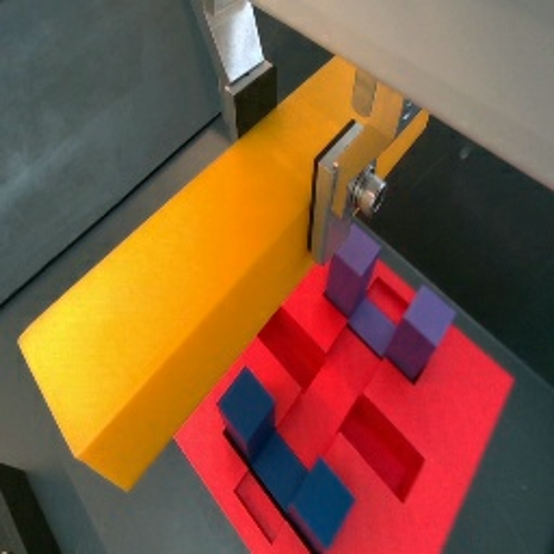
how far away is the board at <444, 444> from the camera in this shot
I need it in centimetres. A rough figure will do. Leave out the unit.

28

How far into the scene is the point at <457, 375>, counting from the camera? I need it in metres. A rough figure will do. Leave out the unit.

0.30

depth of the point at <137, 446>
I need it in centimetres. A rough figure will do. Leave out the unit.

10

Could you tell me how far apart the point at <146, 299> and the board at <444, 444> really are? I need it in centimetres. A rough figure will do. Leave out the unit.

27

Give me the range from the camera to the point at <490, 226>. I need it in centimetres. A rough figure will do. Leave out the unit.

32

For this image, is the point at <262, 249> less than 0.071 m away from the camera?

no

